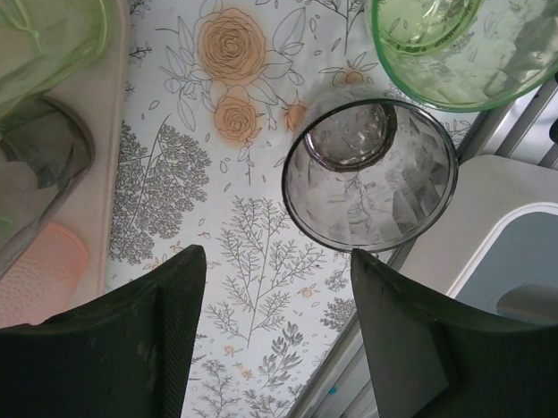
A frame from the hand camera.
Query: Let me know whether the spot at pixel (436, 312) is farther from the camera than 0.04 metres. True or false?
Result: true
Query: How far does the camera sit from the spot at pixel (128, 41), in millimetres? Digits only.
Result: 193
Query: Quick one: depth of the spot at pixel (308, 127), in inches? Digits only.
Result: 5.4
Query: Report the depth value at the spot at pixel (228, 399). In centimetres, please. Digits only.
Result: 38.4
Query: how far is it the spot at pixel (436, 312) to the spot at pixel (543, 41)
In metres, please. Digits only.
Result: 0.120
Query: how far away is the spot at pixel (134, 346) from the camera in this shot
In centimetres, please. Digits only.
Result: 7.7
